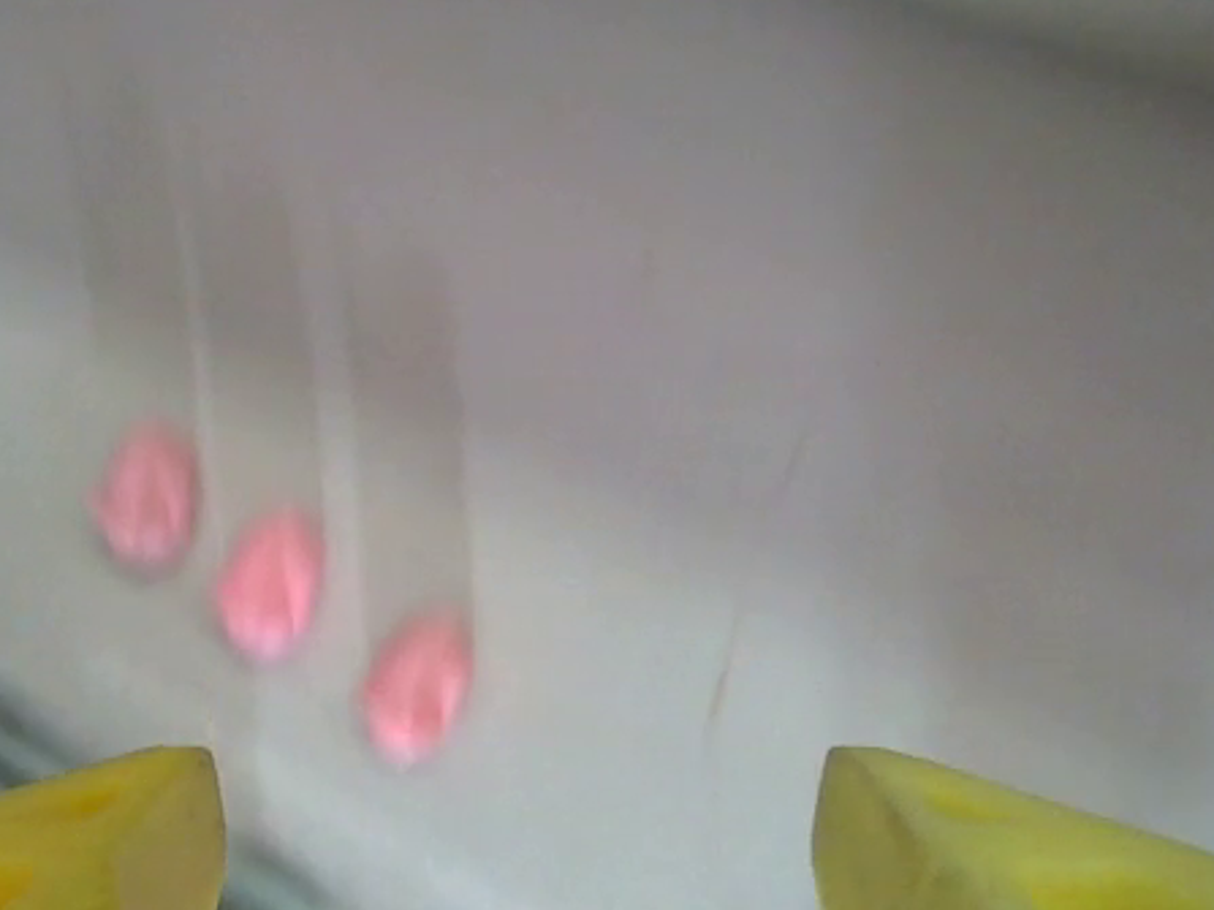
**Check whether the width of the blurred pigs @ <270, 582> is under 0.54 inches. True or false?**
False.

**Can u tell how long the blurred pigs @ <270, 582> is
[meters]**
It's about 0.049 meters long.

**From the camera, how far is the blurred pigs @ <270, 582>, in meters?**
0.351 meters from the camera.

